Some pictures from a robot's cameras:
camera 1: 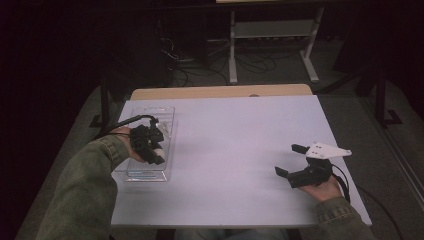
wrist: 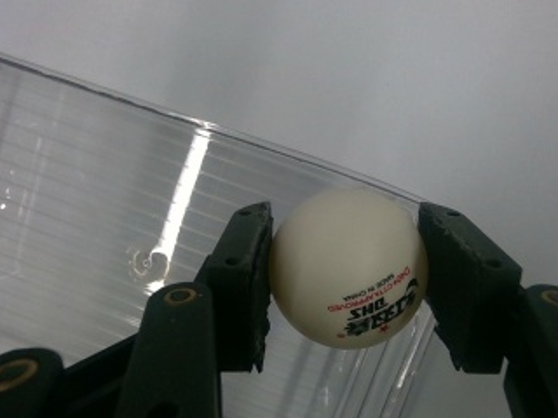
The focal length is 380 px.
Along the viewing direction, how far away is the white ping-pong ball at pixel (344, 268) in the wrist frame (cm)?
Looks like 7.6 cm.
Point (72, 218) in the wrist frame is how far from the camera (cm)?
About 22.6 cm.
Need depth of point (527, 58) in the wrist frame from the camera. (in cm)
The camera is 17.8 cm from point (527, 58) in the wrist frame.
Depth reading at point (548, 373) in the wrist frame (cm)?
It's 5.1 cm away.
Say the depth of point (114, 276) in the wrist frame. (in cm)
Its depth is about 22.6 cm.
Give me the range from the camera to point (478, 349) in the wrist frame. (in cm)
Looks like 7.1 cm.
